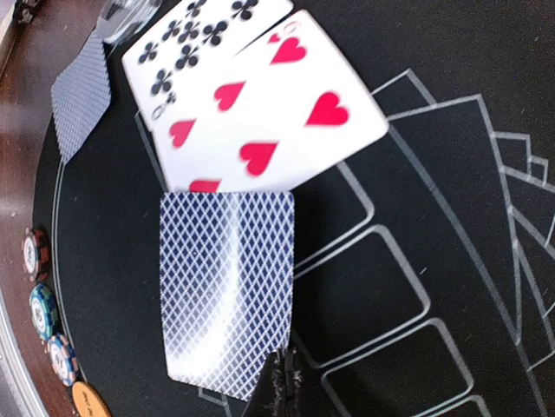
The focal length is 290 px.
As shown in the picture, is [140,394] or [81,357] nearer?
[140,394]

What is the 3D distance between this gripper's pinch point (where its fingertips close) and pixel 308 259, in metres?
0.038

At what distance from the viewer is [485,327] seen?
73mm

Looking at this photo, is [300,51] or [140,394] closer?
[300,51]

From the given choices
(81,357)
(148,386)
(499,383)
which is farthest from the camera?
(81,357)

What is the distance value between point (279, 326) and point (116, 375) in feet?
0.403

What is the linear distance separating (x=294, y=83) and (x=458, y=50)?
0.199 ft

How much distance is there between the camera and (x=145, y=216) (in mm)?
125

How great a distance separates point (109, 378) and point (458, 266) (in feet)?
0.625

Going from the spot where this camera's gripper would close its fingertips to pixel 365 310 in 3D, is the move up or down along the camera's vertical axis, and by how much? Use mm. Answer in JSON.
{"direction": "up", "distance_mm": 21}

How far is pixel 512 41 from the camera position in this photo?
0.232 ft

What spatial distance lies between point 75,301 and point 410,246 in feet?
0.628

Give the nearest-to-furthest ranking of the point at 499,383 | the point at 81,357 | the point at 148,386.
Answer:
the point at 499,383, the point at 148,386, the point at 81,357

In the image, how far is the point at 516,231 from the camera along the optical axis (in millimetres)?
71

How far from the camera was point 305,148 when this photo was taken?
9.7 centimetres

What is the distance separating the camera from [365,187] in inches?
3.56

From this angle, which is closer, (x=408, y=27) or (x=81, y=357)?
(x=408, y=27)

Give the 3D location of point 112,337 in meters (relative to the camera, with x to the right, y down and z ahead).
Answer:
(-0.095, 0.073, 0.135)

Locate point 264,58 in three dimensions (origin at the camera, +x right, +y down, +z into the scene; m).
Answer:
(-0.007, -0.057, 0.105)

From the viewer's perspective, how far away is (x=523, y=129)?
0.232 feet

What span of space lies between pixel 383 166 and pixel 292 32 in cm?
6.3

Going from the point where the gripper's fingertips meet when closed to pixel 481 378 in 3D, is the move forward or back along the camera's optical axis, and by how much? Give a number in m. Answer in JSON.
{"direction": "back", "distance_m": 0.021}

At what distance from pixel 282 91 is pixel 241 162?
0.097 ft

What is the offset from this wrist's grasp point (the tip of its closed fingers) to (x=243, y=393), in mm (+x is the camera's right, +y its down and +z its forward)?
(-16, 16, 3)

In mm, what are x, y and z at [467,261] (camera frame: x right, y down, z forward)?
(57, 17, 77)

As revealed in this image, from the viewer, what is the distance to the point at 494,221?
0.074m

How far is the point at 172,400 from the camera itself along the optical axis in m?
0.118
